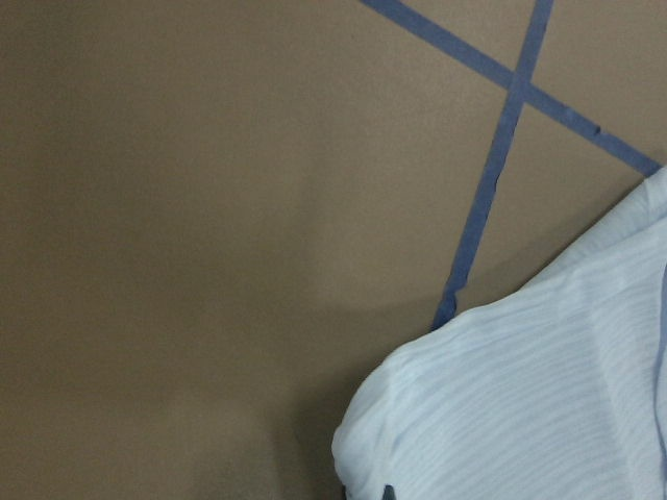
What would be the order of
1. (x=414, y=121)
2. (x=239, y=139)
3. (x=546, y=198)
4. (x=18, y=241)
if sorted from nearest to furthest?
(x=18, y=241) < (x=239, y=139) < (x=414, y=121) < (x=546, y=198)

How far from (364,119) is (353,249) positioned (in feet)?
0.18

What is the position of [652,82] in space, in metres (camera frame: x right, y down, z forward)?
(0.170, -0.091, 0.256)

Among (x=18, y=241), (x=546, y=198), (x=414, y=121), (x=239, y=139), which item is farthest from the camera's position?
(x=546, y=198)

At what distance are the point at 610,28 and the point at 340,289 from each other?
19.8 cm

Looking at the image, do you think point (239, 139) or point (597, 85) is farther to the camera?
point (597, 85)

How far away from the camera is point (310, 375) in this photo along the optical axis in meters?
0.19

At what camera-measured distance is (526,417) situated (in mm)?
217

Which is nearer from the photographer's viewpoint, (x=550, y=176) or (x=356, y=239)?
(x=356, y=239)

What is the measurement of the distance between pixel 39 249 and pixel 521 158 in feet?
0.66

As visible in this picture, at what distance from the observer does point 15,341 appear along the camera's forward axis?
0.518 feet

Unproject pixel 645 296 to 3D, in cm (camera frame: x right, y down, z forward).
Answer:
(15.7, 2.2, 24.3)

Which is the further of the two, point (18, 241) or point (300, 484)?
point (300, 484)

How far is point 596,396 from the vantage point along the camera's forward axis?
0.23 m

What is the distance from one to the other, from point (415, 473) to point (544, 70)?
193 millimetres

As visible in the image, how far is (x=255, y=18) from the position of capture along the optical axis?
0.619 feet

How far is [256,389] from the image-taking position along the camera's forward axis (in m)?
0.18

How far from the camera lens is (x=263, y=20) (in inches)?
7.46

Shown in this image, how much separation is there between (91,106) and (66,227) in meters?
0.04

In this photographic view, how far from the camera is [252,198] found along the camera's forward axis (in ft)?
0.61

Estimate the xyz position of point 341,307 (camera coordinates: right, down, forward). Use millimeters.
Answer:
(3, 22, 194)

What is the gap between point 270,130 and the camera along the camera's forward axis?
18.8 centimetres

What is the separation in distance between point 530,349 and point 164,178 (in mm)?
172
